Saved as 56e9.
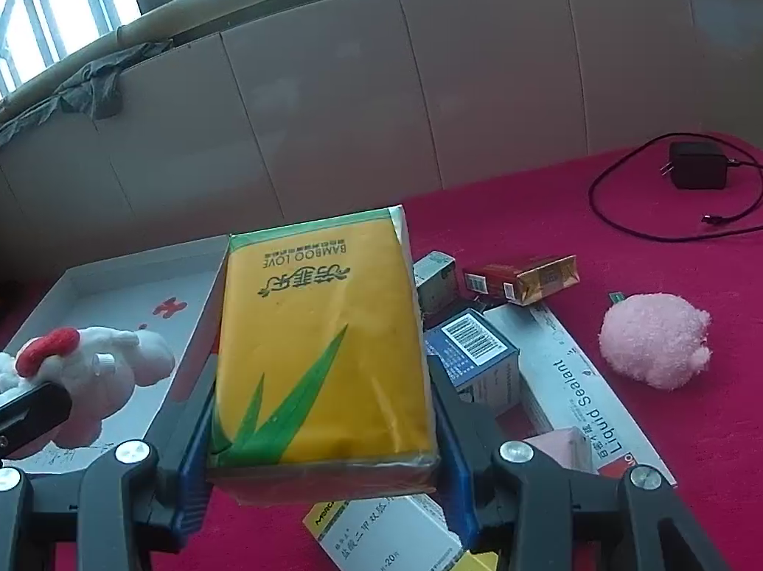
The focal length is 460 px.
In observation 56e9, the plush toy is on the left.
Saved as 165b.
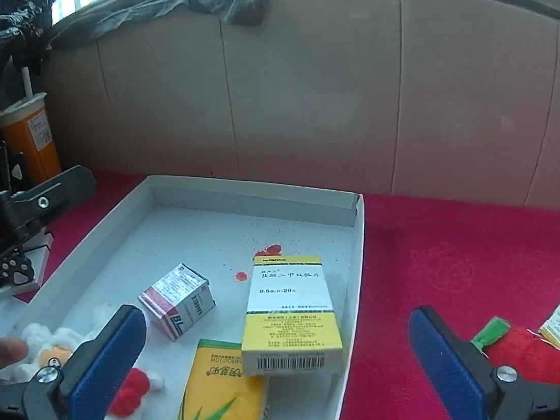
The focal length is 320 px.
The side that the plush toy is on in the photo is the right.
